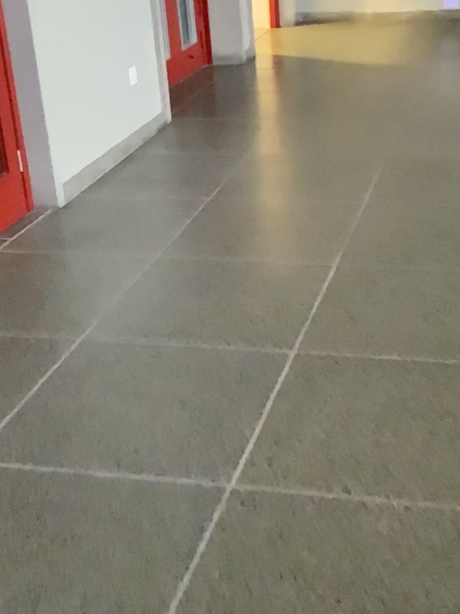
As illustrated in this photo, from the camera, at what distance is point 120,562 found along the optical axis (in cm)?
224

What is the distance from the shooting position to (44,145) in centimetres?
430

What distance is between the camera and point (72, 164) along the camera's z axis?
4.60 meters

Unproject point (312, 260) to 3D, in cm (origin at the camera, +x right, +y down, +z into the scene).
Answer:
(30, -17, 366)

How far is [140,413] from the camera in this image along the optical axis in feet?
9.16

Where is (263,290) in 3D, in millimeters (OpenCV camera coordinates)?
(117, -60, 3461)

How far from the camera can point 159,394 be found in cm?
287

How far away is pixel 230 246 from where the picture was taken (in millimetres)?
3844

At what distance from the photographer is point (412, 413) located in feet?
8.78

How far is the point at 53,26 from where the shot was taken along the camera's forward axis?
4.30 metres

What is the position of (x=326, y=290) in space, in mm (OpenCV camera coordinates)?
(326, -58, 3422)

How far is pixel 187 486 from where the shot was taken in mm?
2475
